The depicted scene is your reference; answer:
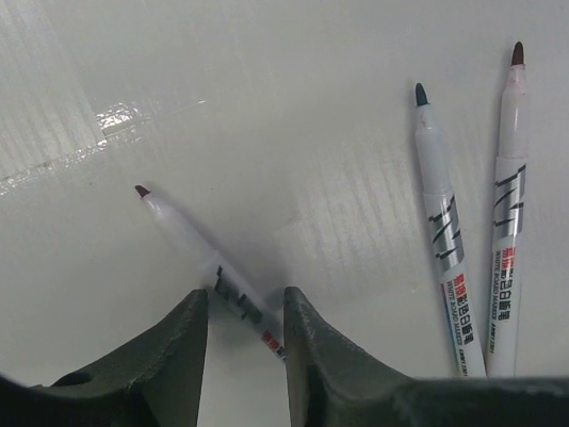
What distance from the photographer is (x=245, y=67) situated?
12.7 centimetres

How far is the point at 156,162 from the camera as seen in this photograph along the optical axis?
13.2 centimetres

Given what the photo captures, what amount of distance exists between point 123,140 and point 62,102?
0.020 m

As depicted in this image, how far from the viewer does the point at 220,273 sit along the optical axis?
0.470 ft

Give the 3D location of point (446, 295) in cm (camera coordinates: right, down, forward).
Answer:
(6.0, 3.1, 15.5)

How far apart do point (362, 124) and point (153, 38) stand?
0.070 metres

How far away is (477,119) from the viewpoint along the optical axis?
14.2 cm

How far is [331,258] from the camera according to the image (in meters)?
0.150

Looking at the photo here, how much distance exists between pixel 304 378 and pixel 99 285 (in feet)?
0.296

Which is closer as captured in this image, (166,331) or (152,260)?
(166,331)

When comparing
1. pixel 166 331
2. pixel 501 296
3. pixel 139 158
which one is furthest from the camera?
pixel 501 296

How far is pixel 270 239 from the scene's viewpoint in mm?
144

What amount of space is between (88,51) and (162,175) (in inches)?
1.64

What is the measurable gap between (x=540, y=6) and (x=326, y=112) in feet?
0.243

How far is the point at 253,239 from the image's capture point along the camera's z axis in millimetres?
143

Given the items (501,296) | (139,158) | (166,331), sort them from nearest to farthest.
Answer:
(166,331)
(139,158)
(501,296)

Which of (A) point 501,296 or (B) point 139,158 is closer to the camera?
(B) point 139,158

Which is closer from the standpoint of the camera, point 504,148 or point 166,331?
point 166,331

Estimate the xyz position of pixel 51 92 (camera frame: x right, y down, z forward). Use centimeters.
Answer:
(-7.0, -3.7, 12.2)

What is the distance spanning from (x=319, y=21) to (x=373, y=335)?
11.4 cm

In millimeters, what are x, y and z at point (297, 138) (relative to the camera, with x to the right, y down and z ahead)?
(4, -24, 136)

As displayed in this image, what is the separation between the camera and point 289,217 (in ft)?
0.470

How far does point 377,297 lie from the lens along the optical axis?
157 millimetres
